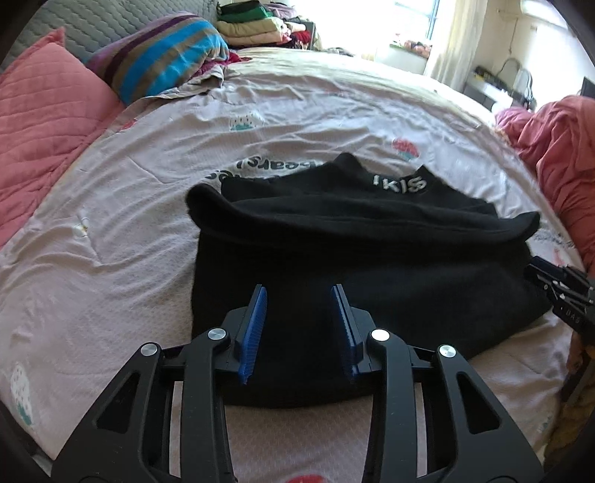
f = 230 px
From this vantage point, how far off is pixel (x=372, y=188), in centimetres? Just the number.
25.9

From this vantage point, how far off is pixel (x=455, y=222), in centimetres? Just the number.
20.5

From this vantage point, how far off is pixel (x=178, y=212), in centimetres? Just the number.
21.6

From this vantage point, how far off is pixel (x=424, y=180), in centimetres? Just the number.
28.8

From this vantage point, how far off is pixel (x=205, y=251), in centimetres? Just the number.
16.1

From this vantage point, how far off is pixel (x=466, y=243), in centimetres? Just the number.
18.8

